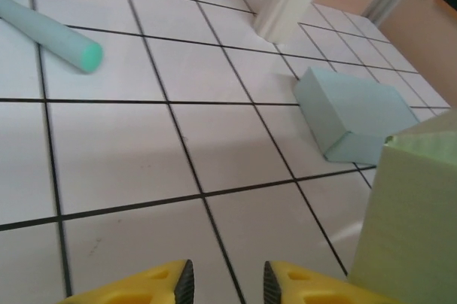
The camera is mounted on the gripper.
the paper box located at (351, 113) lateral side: right
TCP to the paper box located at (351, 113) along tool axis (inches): 10
